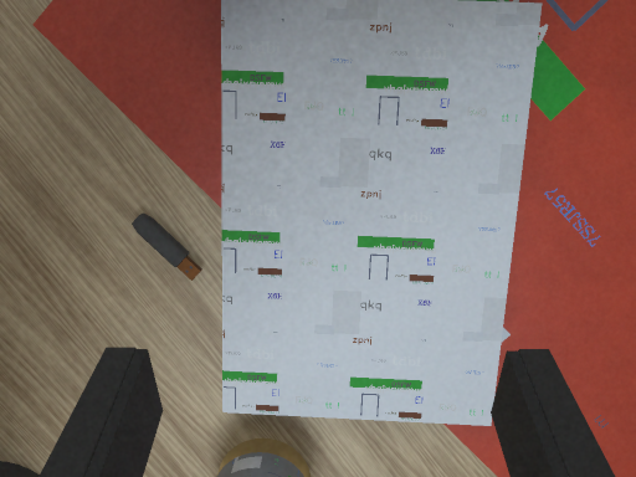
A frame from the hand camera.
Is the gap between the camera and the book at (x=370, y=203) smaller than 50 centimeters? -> yes
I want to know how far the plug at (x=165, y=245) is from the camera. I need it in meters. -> around 0.310 meters
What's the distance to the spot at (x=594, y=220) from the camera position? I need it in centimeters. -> around 30.8 centimeters
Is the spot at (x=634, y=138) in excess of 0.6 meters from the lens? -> no
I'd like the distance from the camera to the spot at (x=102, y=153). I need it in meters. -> around 0.310 meters
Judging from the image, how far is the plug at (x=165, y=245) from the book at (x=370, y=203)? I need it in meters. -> around 0.118 meters
